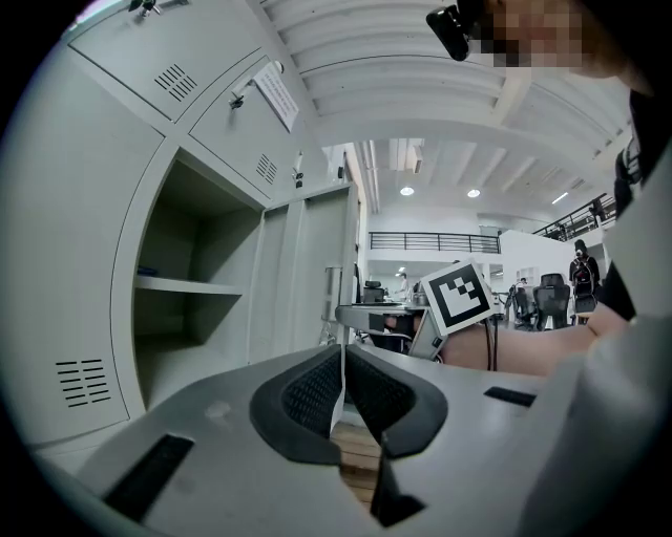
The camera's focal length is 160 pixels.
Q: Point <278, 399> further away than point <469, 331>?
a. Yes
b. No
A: b
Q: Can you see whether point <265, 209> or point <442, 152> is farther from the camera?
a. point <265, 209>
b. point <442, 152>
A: b
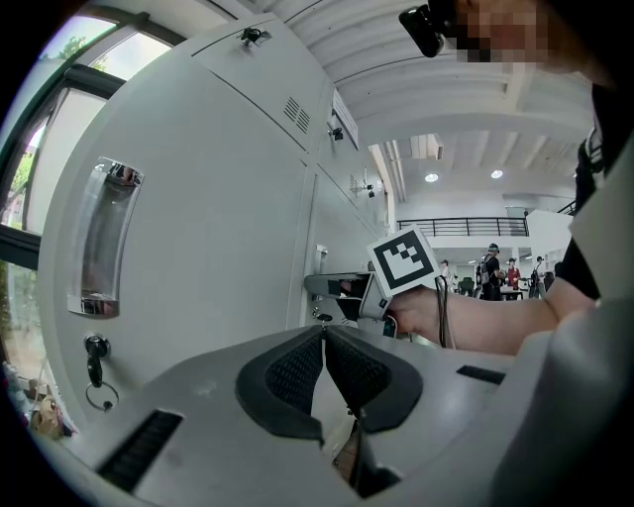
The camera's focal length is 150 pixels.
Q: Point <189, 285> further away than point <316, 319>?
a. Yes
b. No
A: b
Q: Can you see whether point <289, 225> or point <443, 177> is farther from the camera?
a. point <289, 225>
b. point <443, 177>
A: b
